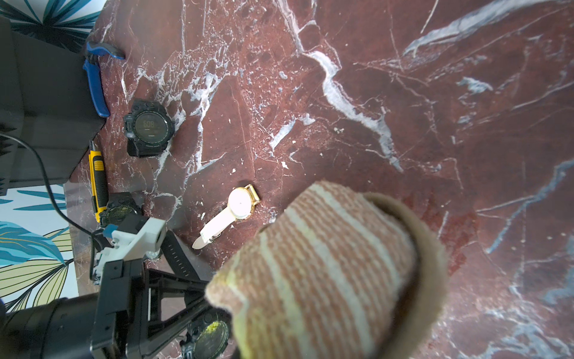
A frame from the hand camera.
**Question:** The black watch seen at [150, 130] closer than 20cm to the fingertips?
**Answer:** No.

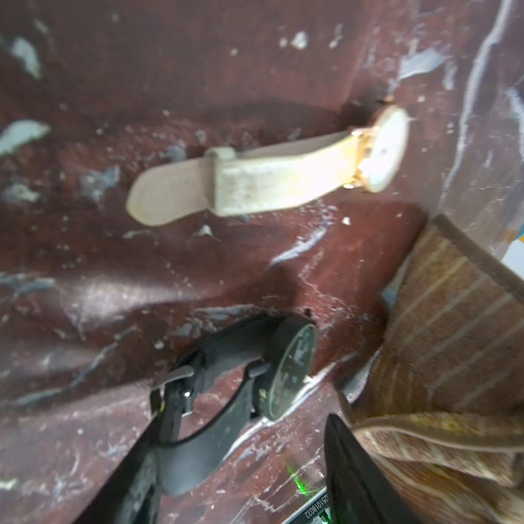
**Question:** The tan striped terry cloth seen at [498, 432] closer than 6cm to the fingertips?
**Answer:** No.

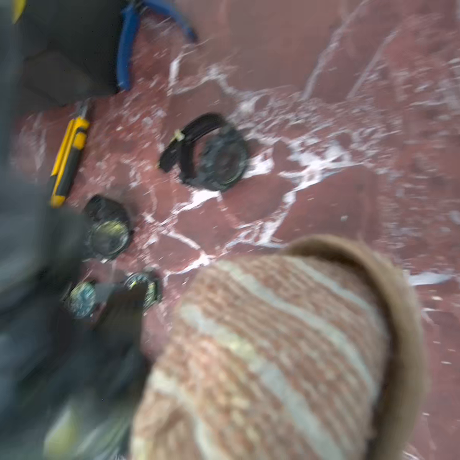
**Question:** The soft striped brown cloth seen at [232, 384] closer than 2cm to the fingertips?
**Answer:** No.

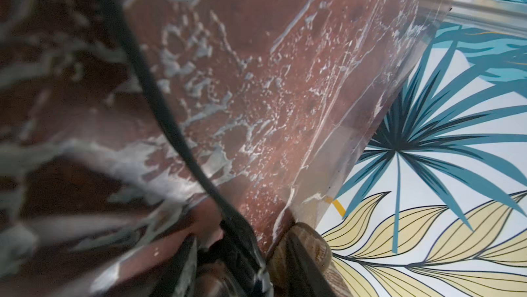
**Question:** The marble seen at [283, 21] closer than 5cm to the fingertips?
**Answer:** No.

